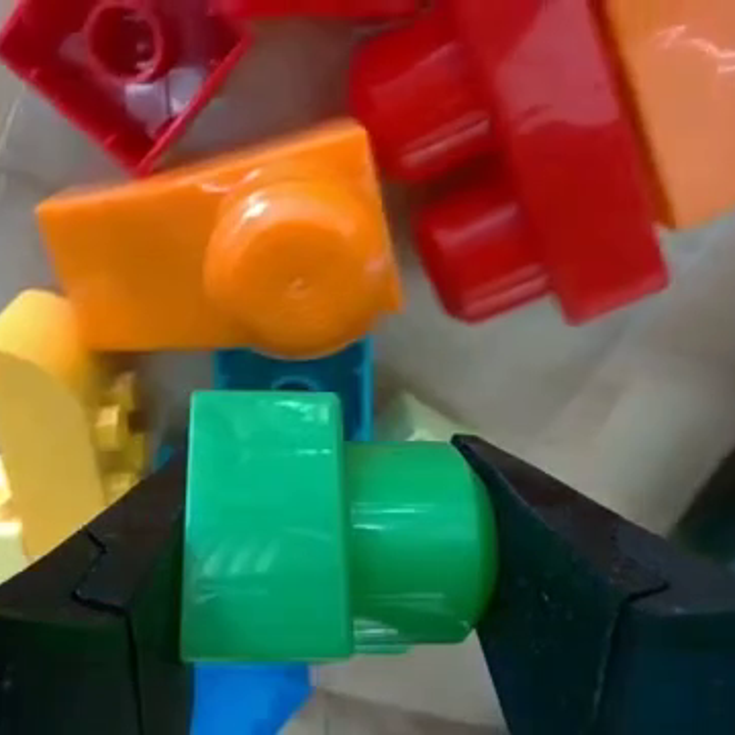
Q: For this image, determine the depth of the green brick at pixel <268, 519>.
A: Approximately 0.079 m.
Q: How wide should I open the fingers to get around the green brick at pixel <268, 519>?
A: It measures about 0.039 m.
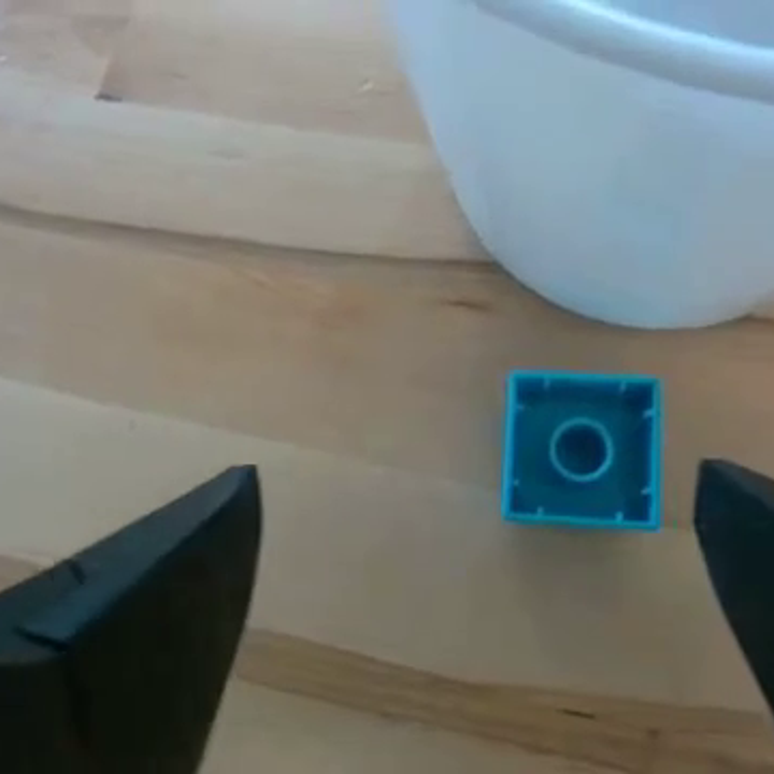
Q: For this image, determine the depth of the white cup at pixel <734, 130>.
A: Approximately 0.075 m.
Q: How wide should I open the fingers to get around the small blue brick at pixel <581, 450>?
A: It measures about 0.033 m.
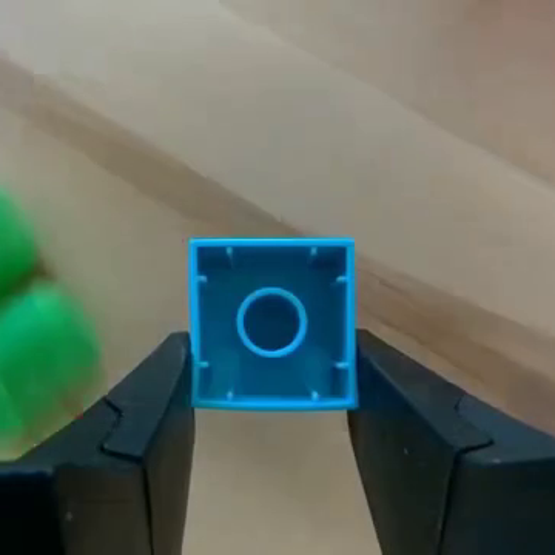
Q: For this image, determine the depth of the blue brick at pixel <272, 322>.
A: Approximately 0.097 m.
Q: How wide should I open the fingers to get around the blue brick at pixel <272, 322>?
A: It measures about 0.030 m.
